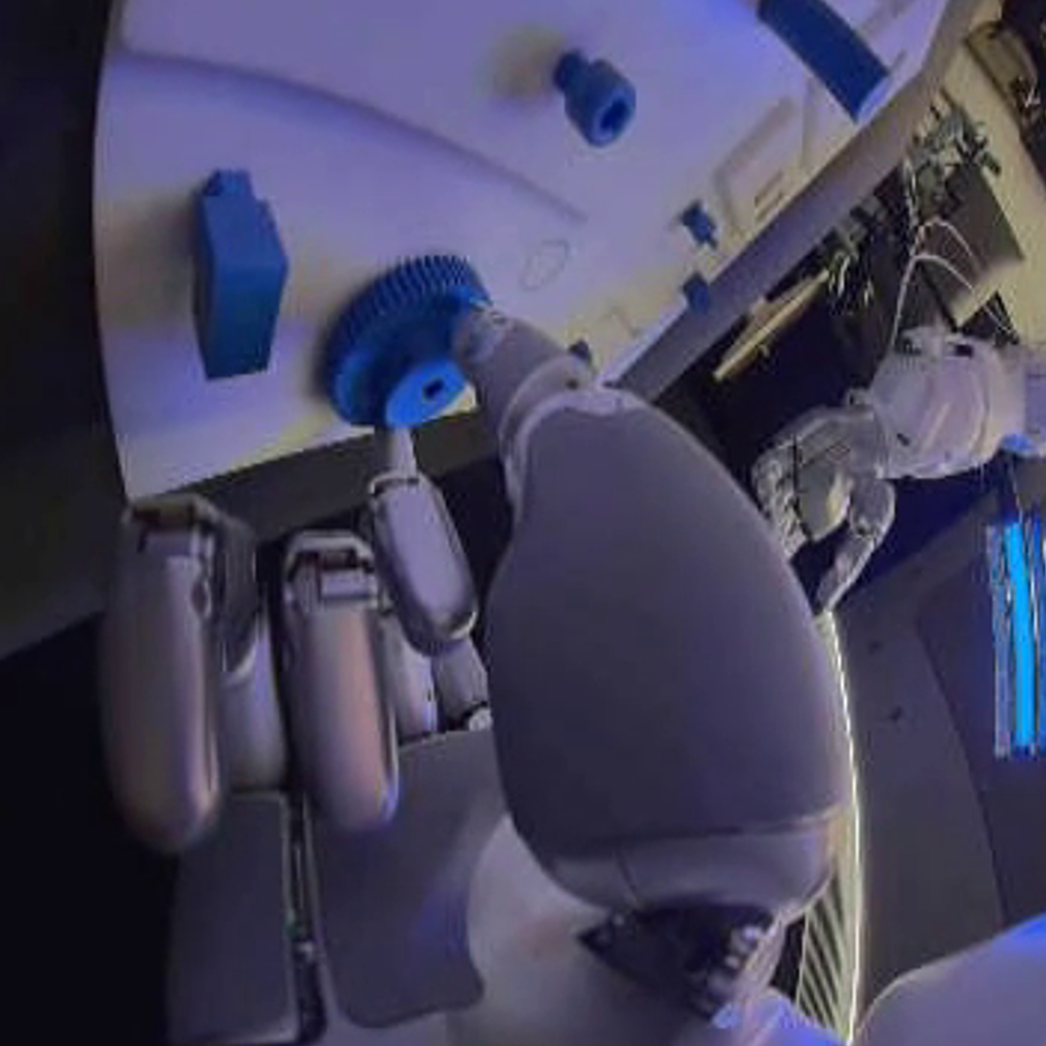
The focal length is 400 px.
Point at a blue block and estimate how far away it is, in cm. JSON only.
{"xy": [242, 268], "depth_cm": 5.1}
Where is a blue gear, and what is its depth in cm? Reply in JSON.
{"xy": [390, 361], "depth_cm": 12.4}
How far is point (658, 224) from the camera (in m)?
0.18
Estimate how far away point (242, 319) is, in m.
0.06
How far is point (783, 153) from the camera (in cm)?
16.7
